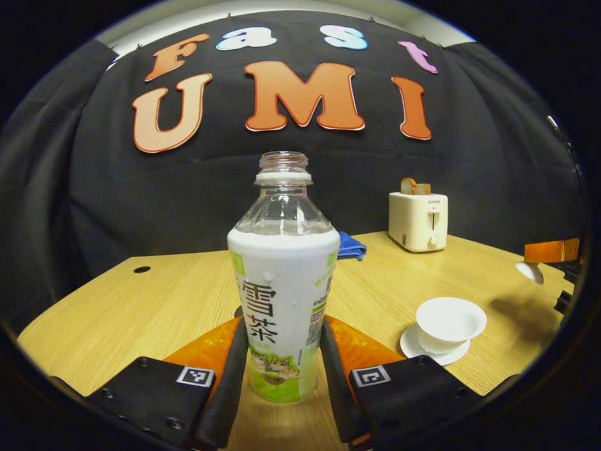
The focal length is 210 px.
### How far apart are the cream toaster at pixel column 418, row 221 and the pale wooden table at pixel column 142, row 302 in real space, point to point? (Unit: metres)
Around 0.605 m.

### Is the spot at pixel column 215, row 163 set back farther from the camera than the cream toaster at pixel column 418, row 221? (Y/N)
Y.

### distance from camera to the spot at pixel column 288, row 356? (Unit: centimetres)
Around 9.9 cm.

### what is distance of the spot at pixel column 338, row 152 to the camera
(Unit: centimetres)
Around 53.6 cm.

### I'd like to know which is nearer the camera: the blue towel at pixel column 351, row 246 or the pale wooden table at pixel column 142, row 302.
The pale wooden table.

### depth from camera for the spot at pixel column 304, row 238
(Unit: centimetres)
Around 8.5 cm.

